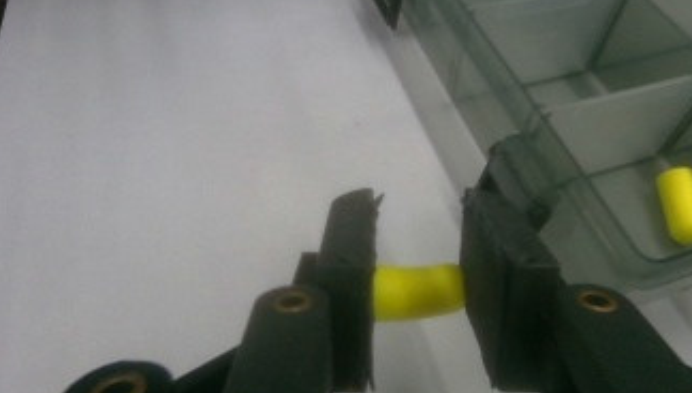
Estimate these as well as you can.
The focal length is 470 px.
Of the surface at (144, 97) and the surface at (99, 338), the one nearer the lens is the surface at (99, 338).
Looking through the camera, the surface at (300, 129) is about 7.2 inches away.
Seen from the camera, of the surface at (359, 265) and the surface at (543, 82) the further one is the surface at (543, 82).
